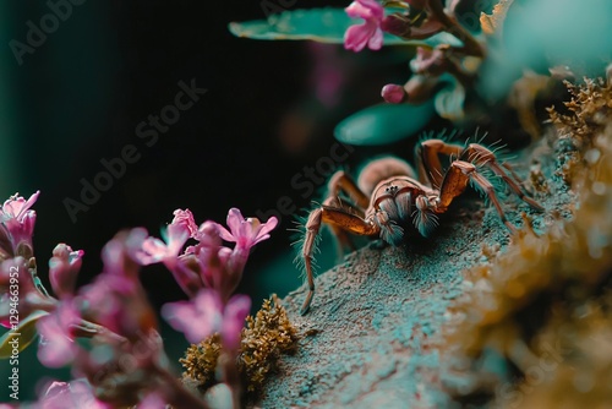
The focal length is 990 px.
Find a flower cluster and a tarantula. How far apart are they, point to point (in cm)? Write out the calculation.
Flower cluster: pixel (207, 272), depth ≈ 18.2 cm
Tarantula: pixel (404, 196), depth ≈ 21.8 cm
Gap across the image ≈ 4.2 cm
Depth gap = 21.8 - 18.2 = 3.6 cm
Total distance = sqrt(gap across the image^2 + depth gap^2) = sqrt(4.2^2 + 3.6^2) = 5.5 cm
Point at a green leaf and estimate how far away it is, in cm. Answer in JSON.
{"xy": [320, 27], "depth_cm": 24.2}
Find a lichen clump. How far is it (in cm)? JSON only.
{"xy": [252, 349], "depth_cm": 20.0}
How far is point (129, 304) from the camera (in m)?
0.168
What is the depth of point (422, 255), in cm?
20.9
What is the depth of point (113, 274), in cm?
16.9
